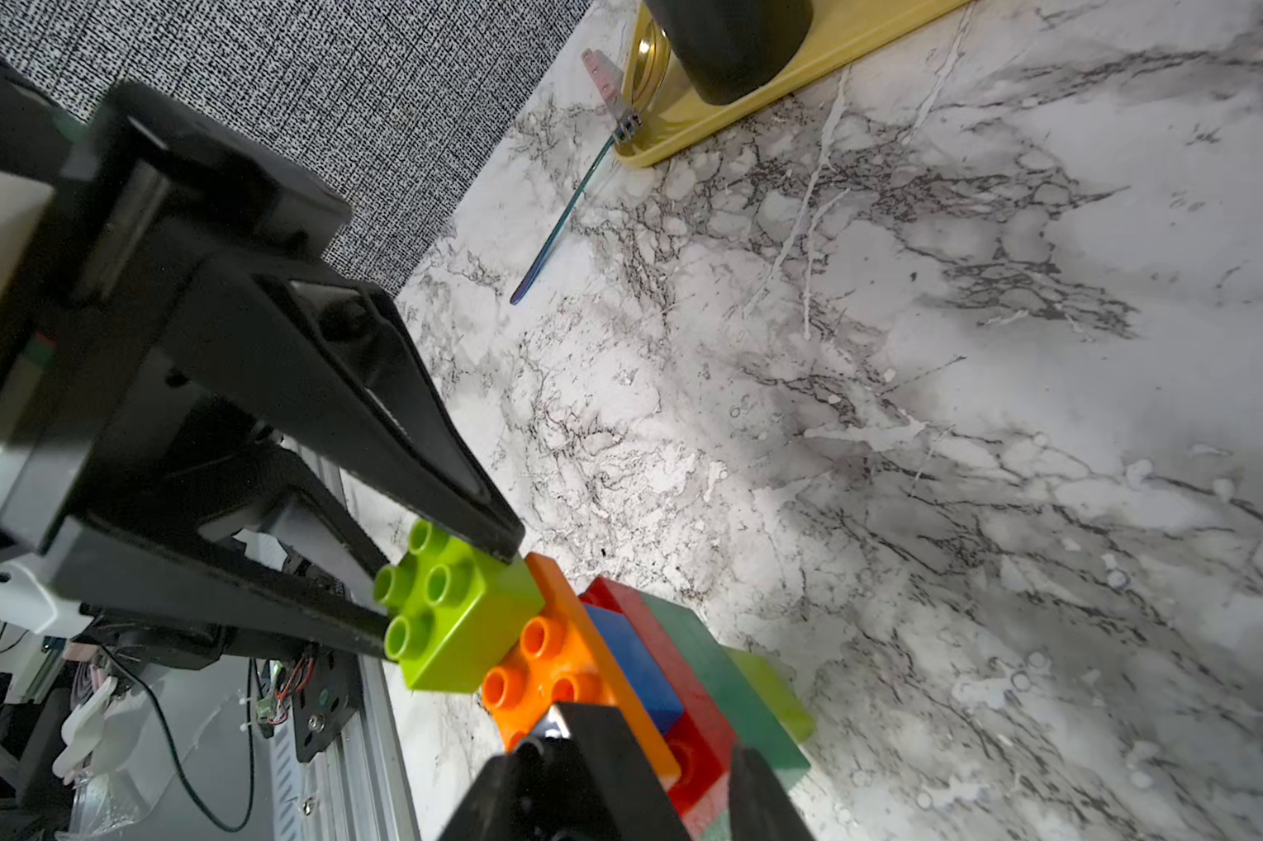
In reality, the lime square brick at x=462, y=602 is 3 centimetres wide.
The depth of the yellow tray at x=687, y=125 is 36 centimetres.
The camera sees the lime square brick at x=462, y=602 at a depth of 13 centimetres.
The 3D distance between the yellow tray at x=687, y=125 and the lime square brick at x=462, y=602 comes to 34 centimetres.
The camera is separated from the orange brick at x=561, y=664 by 13 centimetres.
